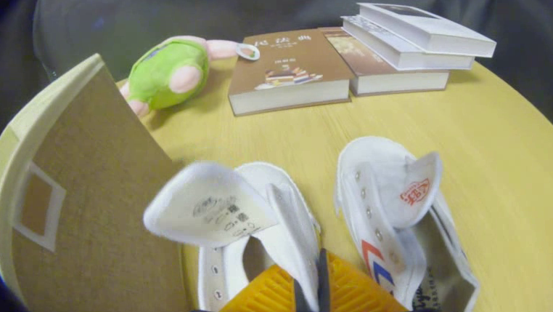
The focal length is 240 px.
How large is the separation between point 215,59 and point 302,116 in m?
0.198

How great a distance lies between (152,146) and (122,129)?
5.4 cm

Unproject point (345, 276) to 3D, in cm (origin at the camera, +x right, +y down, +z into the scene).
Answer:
(3.2, 7.0, 10.2)

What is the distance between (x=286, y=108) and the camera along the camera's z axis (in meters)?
0.321

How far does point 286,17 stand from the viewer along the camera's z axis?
595mm

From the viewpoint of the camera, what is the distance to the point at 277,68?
33.5cm

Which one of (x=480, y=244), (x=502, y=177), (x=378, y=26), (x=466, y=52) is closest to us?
(x=480, y=244)

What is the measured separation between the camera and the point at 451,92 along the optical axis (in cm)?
31.0

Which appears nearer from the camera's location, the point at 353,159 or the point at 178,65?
the point at 353,159

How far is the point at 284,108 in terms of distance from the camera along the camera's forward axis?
1.053 ft

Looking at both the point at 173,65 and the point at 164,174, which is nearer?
the point at 164,174

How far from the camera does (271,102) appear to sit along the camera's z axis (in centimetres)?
31.4

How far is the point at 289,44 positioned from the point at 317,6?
0.314m

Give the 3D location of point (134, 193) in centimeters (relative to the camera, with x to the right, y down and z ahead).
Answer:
(-11.2, 3.2, 16.0)

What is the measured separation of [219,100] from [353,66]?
0.213m

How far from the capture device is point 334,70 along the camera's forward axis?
0.311 m

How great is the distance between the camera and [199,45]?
12.63 inches
